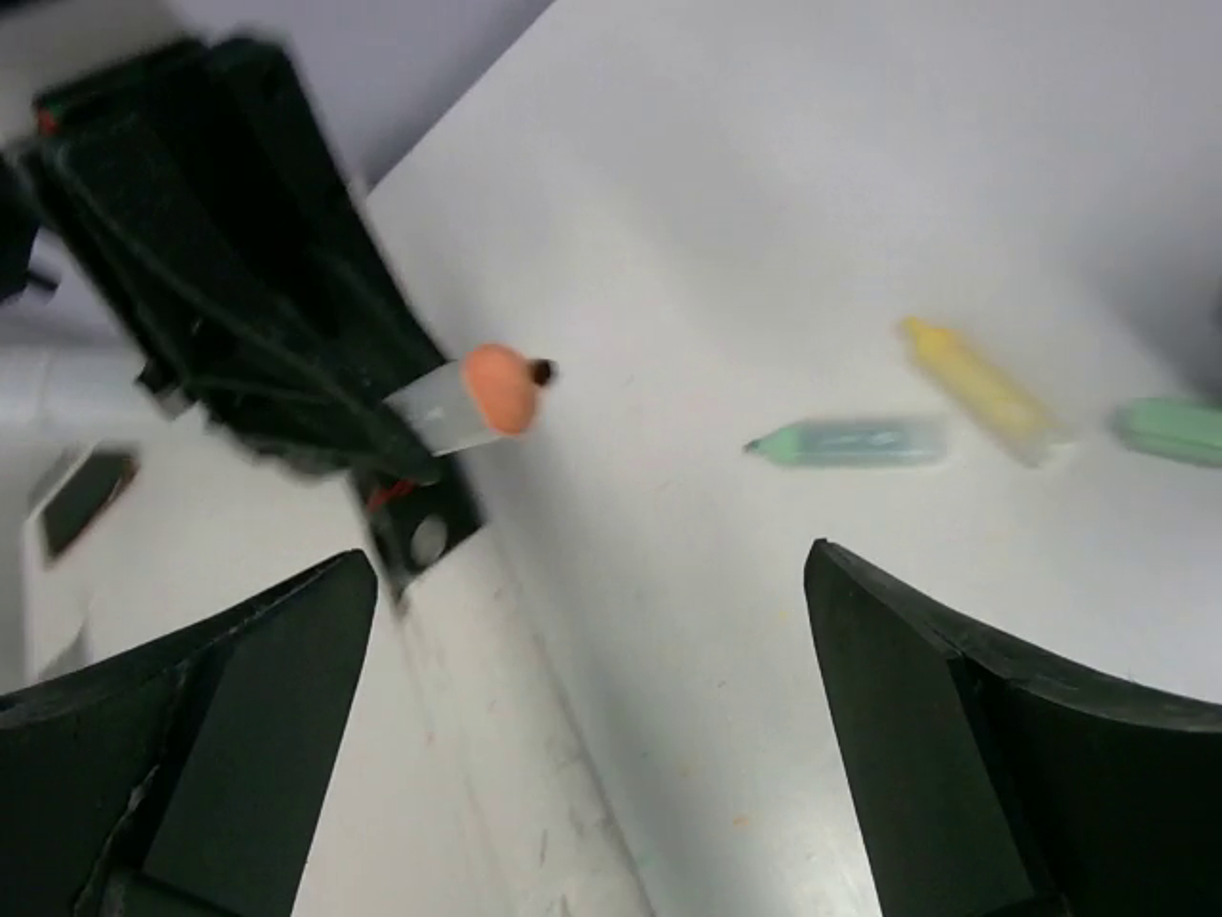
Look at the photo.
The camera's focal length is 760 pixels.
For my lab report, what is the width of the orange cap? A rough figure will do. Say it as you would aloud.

Two centimetres.

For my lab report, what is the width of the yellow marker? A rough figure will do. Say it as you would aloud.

Two centimetres.

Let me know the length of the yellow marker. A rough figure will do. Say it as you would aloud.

Ten centimetres.

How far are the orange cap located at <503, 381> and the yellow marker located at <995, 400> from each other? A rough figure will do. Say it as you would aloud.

Twenty-eight centimetres.

